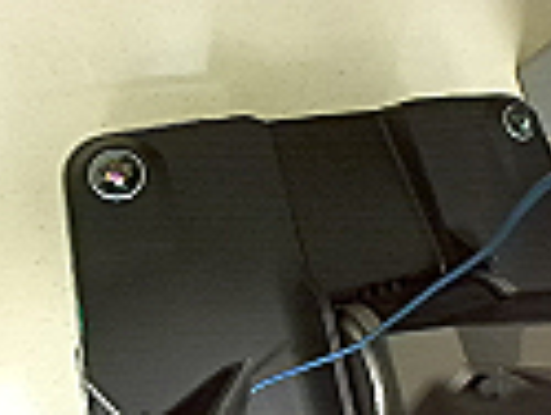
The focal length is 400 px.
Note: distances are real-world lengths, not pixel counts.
The Euclidean distance from the point at (15, 81) to the point at (451, 143) measures 71.0 cm.
Between the point at (15, 81) and the point at (407, 324), the object deeper in the scene is the point at (15, 81).
Of the point at (451, 143) and the point at (130, 64), the one with the larger depth is the point at (130, 64).
Taking depth into account, the point at (165, 112) and the point at (138, 81) are 7.3 cm apart.
The distance between the lens and the point at (253, 302) is 41.5 cm.
The point at (165, 112) appears at a camera distance of 75.1 cm.
The distance separating the point at (407, 324) and the point at (130, 64) is roughly 67.1 cm.
